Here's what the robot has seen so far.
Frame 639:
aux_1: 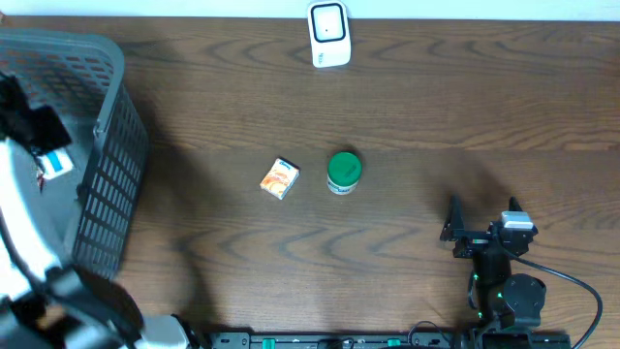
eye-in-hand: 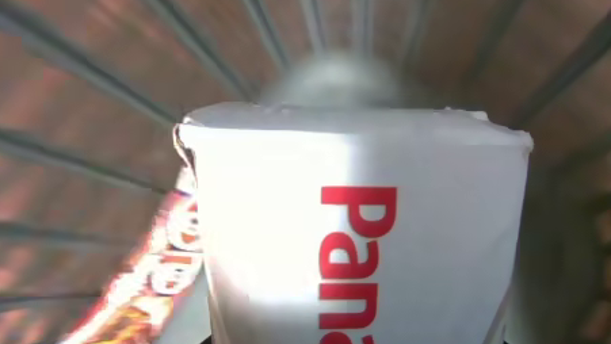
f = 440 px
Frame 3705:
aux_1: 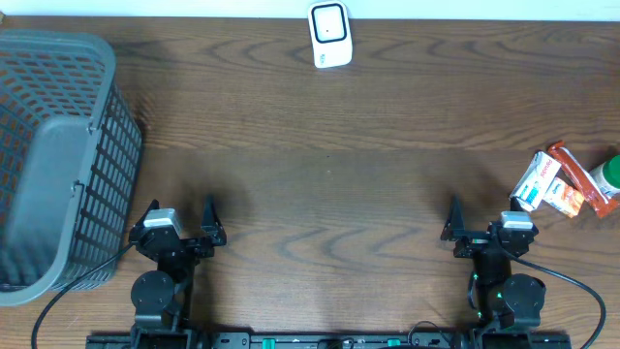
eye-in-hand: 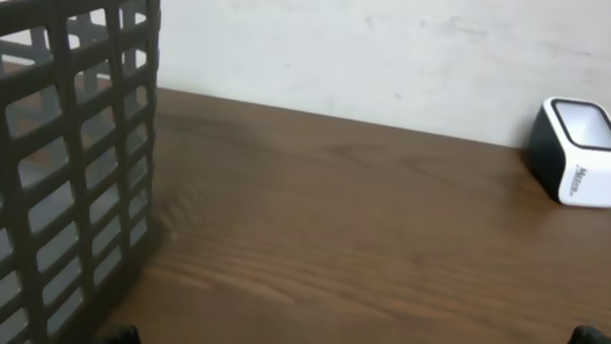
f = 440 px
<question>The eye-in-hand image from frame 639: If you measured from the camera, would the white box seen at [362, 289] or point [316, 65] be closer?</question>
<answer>the white box seen at [362, 289]</answer>
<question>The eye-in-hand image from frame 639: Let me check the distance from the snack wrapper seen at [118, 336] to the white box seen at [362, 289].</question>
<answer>9.4 inches</answer>
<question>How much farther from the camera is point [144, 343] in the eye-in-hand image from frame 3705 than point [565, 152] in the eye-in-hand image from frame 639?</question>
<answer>2.4 inches</answer>
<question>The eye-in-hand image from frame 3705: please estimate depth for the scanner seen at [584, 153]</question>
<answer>17.1 inches</answer>
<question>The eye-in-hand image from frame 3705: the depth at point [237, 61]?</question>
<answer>23.8 inches</answer>
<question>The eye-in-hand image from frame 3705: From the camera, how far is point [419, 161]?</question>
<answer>20.1 inches</answer>
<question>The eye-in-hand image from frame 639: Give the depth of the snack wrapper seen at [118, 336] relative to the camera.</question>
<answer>10.1 inches</answer>
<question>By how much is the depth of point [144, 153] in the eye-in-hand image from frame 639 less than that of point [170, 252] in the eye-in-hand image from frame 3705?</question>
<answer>5.1 inches</answer>
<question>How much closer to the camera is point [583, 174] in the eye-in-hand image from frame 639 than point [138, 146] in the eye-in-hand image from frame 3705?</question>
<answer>2.0 inches</answer>
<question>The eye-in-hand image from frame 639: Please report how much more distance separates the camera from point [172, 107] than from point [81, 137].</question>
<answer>1.2 inches</answer>
